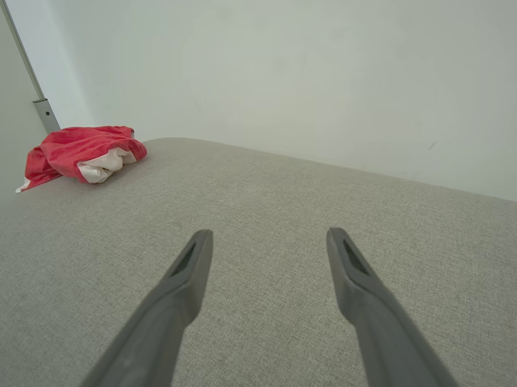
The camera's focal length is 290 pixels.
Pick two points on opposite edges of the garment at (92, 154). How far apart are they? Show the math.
Actual size ~ 20.9 cm
Opposite edges: (26, 162), (145, 148)
Size in the image = sqrt((145 - 26)**2 + (162 - 148)**2) = 120 px
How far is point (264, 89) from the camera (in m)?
0.650
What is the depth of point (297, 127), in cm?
65.4
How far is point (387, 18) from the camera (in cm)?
47.4
